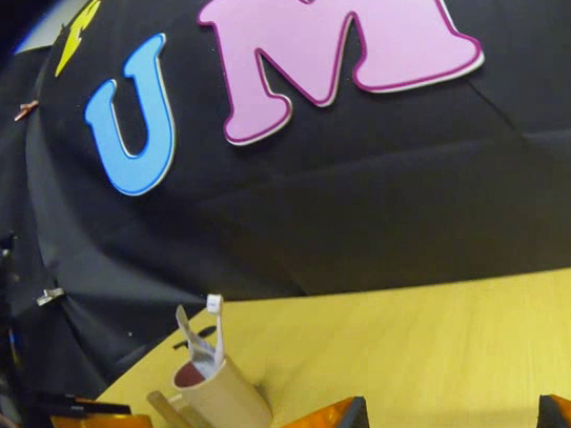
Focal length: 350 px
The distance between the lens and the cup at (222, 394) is 29.8 centimetres.
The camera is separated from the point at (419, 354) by 32.3 centimetres.
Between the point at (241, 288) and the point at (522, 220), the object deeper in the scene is the point at (241, 288).
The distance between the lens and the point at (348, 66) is 37.8 centimetres.
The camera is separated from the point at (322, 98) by 41.1 centimetres.
